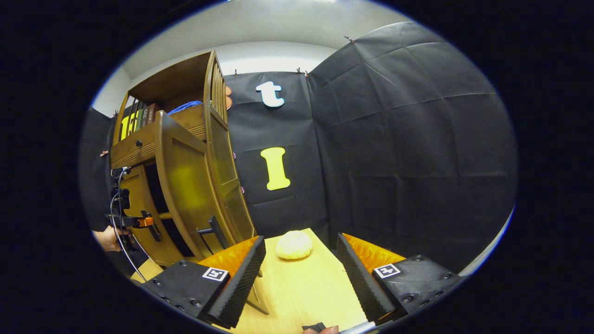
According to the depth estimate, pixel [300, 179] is 370 mm from the camera.
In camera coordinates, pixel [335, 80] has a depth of 288 mm.
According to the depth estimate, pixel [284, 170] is 356 mm from the camera.
